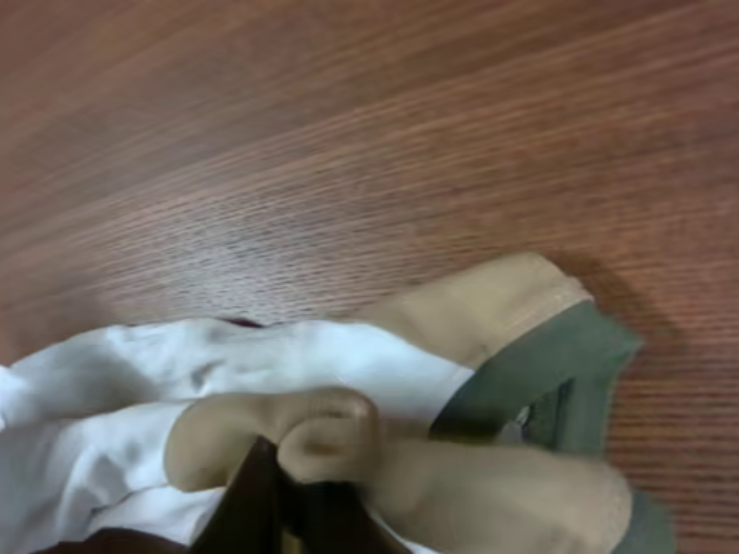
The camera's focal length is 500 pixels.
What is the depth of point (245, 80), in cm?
21.0
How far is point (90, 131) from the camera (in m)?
0.26
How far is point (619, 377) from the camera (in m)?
0.14
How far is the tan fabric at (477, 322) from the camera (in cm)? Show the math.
Real span ≈ 2.7 cm
Edge pixels: (459, 272), (489, 356)
Span in pixels = √((489 - 459)² + (356 - 272)²) = 89 px
Distance = focal length × real span / span in pixels = 500 × 2.7 / 89 = 15.2 cm
